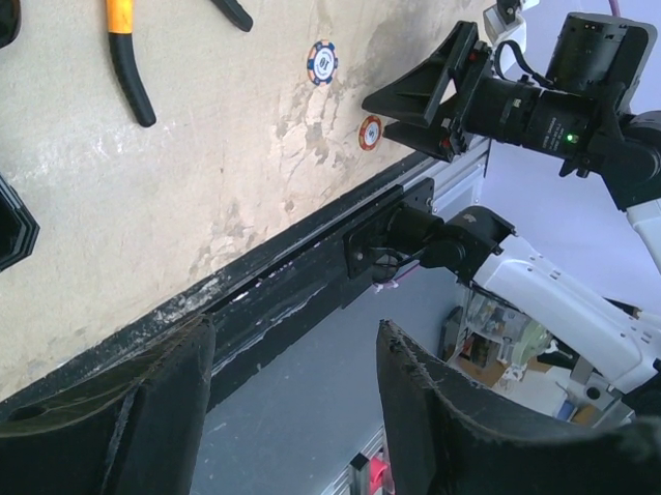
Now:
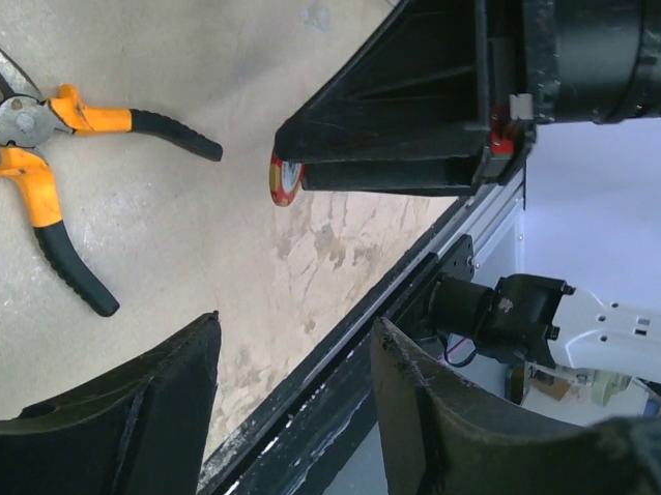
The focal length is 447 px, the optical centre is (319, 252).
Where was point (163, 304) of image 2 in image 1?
[184, 138]
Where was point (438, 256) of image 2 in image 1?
[404, 188]
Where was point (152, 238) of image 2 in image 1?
[187, 79]
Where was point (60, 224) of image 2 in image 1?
[129, 36]
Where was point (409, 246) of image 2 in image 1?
[380, 170]
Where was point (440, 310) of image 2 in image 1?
[397, 231]
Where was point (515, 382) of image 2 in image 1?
[449, 334]
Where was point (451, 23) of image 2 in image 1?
moved
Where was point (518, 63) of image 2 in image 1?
moved
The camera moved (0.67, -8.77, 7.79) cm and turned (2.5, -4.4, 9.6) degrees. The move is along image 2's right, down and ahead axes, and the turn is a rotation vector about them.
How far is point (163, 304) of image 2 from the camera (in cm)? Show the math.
Same point in image 1: (184, 138)
Lens distortion: small
Without the rotation = (184, 138) rotated by (-2.5, 4.4, -9.6) degrees = (207, 181)
Shift in y = 181 - 304 = -123 px
Pixels from centre = 181 - 252 = -71 px
Depth = (focal length * move down - pixels from centre * move ahead) / shift = (447 * (-8.77) - (-71) * 7.79) / (-123) = (-3920.19 - (-553.09)) / (-123) = -3367.1 / (-123) = 27.4 cm
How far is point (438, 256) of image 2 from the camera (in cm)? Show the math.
Same point in image 1: (404, 188)
Lens distortion: small
Without the rotation = (404, 188) rotated by (-2.5, 4.4, -9.6) degrees = (429, 191)
Shift in y = 191 - 256 = -65 px
Pixels from centre = 191 - 252 = -61 px
Depth = (focal length * move down - pixels from centre * move ahead) / shift = (447 * (-8.77) - (-61) * 7.79) / (-65) = (-3920.19 - (-475.19)) / (-65) = -3445 / (-65) = 53.0 cm
